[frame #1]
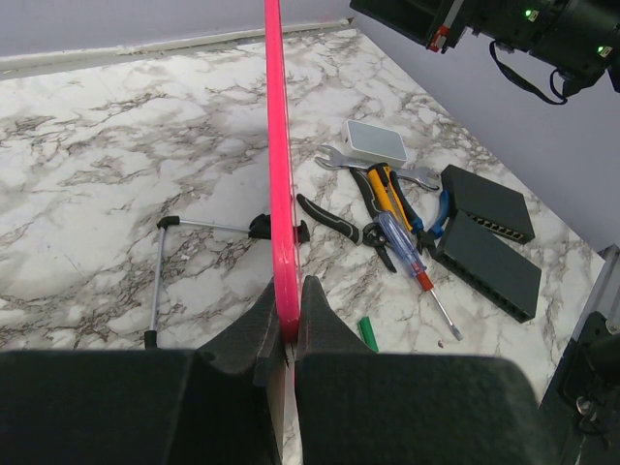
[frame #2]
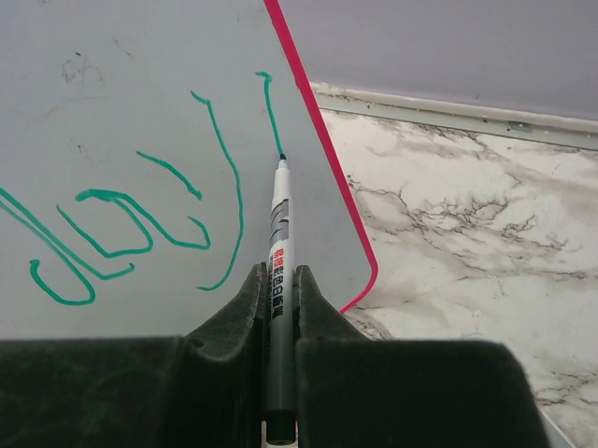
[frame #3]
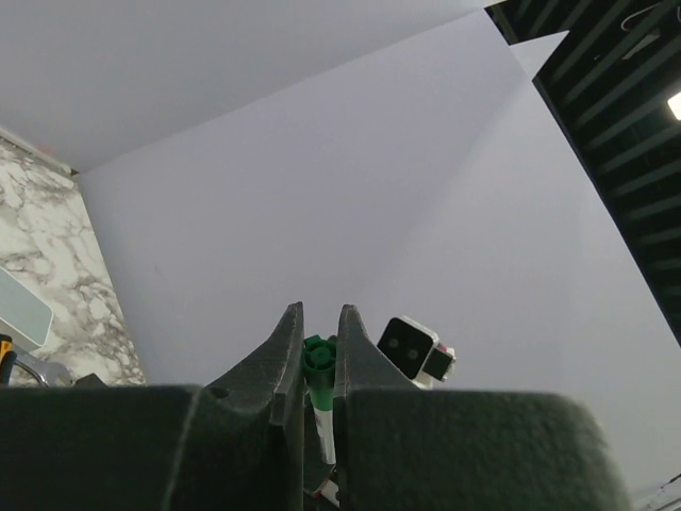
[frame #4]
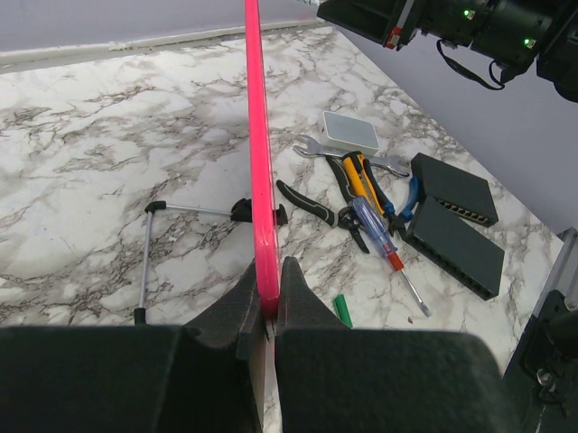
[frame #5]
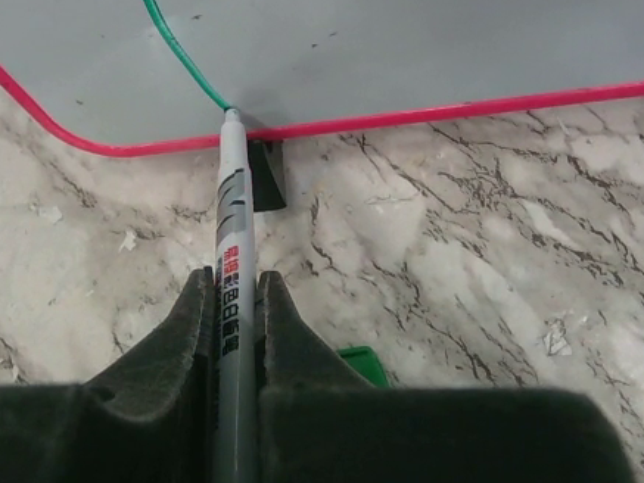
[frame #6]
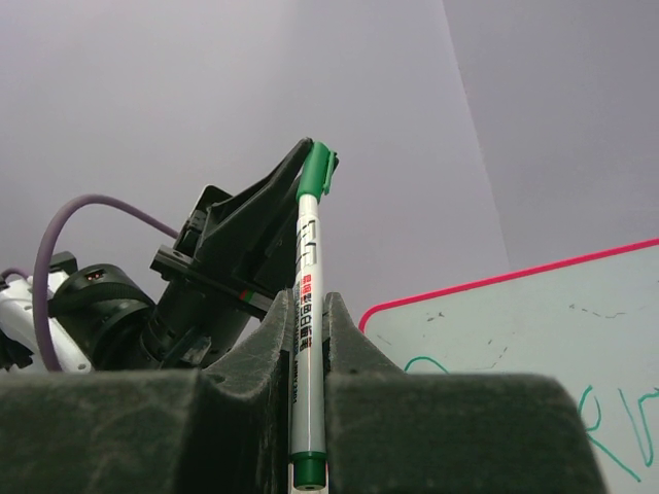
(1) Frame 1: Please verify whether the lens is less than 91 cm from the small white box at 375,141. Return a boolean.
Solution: true
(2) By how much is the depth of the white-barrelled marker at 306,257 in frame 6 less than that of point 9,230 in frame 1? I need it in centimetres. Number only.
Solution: 20.4
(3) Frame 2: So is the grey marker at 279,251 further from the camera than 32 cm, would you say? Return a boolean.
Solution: false
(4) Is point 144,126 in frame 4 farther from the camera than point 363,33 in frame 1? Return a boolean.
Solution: false
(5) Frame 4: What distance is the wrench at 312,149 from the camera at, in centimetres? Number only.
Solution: 57.1
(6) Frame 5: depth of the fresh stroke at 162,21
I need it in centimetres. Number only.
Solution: 15.5
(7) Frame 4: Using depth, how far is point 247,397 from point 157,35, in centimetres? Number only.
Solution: 66.8
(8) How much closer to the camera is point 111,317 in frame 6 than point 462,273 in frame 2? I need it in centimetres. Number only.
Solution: 4.2
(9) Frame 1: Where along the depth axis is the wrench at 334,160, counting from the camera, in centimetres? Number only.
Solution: 57.1
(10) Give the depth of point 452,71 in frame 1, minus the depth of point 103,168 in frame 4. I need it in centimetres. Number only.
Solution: 36.7
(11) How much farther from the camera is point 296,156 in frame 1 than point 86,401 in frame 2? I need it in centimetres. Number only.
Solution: 52.2
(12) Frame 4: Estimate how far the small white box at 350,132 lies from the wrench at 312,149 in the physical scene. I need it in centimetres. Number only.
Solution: 8.5
